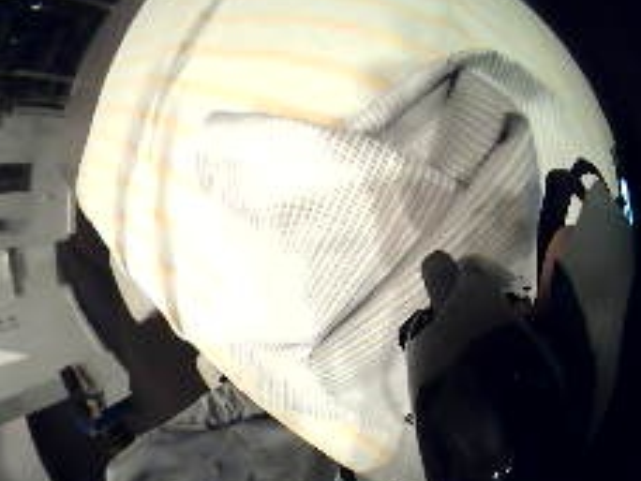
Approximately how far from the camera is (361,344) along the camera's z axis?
0.159 m

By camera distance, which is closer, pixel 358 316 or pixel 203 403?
pixel 358 316

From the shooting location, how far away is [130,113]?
26.7 cm

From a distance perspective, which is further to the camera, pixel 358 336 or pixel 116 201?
pixel 116 201

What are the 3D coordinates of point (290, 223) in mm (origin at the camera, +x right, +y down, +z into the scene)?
(-24, -14, 178)

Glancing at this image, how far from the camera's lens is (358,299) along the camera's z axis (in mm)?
165

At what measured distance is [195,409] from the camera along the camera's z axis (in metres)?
0.357

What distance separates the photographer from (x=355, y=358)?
16.1 cm

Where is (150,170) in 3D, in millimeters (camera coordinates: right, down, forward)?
(-246, -115, 254)

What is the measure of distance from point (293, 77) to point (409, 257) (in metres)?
0.190

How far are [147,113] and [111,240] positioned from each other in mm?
264

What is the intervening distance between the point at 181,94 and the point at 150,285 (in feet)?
0.989

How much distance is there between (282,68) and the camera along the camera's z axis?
18.7 centimetres

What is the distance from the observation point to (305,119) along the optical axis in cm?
18.3

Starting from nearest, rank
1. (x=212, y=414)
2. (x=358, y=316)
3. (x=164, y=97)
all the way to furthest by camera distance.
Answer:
(x=358, y=316)
(x=164, y=97)
(x=212, y=414)

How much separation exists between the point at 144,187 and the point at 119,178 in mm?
106

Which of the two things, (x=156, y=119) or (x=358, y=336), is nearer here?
(x=358, y=336)

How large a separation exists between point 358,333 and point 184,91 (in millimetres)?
355

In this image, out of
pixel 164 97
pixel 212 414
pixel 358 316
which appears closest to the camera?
pixel 358 316

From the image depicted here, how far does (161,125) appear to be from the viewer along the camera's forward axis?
24.3 centimetres

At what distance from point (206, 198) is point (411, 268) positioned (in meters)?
0.212

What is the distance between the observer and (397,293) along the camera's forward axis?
0.485ft

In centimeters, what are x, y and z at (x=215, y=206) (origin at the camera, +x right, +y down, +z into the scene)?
(-11.2, -3.9, 21.6)
